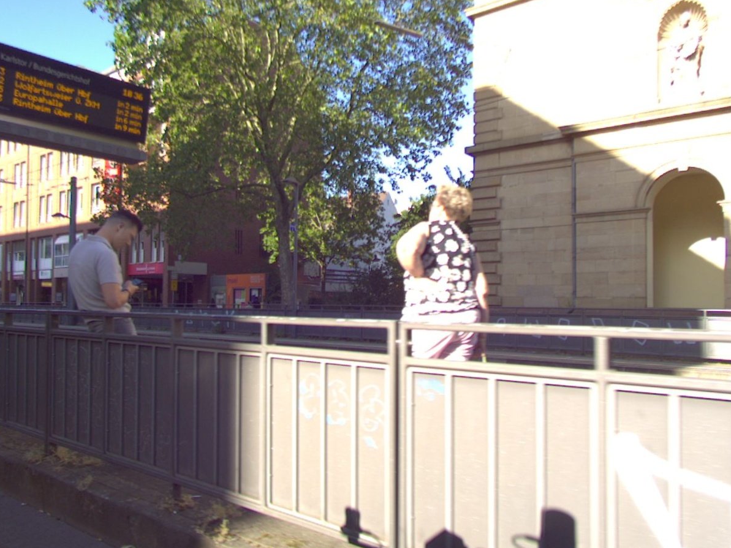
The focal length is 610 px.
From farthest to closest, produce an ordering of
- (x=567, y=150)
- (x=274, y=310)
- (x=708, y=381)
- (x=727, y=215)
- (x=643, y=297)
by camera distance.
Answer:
(x=567, y=150) → (x=643, y=297) → (x=727, y=215) → (x=708, y=381) → (x=274, y=310)

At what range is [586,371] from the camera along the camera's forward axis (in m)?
10.3

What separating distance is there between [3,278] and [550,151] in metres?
50.0

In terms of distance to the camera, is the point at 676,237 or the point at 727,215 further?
the point at 676,237

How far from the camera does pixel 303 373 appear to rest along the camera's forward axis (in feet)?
37.9

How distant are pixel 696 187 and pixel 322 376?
14594 mm

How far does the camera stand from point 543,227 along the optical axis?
62.9 feet

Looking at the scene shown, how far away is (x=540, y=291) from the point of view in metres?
19.1

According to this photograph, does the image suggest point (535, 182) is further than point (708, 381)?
Yes

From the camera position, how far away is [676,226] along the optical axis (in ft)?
65.3

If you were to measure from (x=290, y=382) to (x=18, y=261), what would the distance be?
165ft

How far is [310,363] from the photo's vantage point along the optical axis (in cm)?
1361

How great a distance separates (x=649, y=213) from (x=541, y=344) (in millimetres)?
6962

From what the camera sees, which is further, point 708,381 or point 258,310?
point 708,381

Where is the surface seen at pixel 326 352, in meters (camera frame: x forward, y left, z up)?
(13.73, 0.90, -1.73)

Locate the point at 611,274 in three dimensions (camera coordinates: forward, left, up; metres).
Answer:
(17.63, -6.88, -0.02)

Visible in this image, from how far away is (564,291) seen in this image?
735 inches

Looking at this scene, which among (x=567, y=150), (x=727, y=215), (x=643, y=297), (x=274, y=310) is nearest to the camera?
(x=274, y=310)

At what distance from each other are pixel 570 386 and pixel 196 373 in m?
6.75

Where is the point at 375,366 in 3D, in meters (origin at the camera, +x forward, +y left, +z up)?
(12.81, -0.20, -1.89)

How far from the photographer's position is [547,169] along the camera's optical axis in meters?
19.2

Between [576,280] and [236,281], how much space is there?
79.6 ft

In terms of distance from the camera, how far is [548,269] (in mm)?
19048
